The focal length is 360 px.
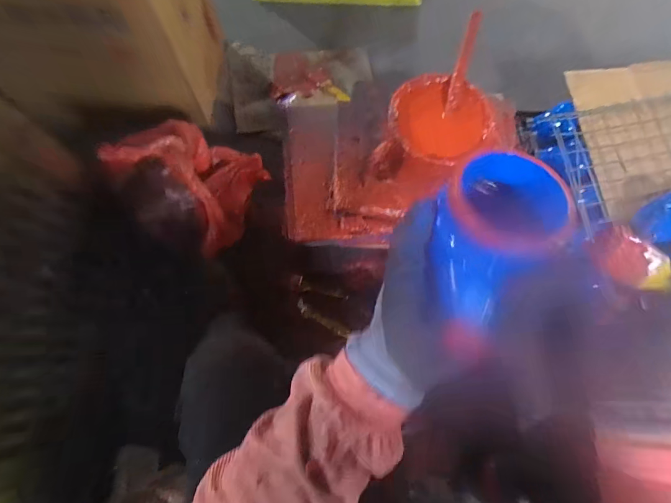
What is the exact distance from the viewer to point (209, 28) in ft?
2.75

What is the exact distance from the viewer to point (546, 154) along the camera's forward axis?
67.7 centimetres

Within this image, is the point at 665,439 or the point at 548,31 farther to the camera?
the point at 548,31

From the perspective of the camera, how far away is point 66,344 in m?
0.55

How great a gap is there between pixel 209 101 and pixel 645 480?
94.0 centimetres

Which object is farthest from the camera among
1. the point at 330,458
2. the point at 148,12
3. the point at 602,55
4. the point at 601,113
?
the point at 602,55

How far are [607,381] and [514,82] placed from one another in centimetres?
117.7

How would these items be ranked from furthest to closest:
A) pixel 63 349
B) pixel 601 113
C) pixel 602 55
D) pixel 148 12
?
pixel 602 55 → pixel 601 113 → pixel 148 12 → pixel 63 349

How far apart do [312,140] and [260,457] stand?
0.48 metres

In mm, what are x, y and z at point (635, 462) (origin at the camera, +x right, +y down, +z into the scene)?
(236, 166, 285)

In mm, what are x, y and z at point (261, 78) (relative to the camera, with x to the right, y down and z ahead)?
(-189, -440, 923)

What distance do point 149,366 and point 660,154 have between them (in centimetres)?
110.4

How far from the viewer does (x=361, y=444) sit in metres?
0.24

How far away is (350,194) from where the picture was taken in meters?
0.51

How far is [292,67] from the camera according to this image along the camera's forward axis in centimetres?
94.7

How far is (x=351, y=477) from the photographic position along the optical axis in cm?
25.0

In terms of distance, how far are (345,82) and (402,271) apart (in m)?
0.85

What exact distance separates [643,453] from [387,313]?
0.24 metres

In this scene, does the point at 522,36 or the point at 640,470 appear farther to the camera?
the point at 522,36

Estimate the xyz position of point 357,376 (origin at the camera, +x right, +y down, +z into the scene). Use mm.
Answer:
(16, 88, 256)

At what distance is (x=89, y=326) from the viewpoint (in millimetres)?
596

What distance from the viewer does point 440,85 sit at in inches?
19.10
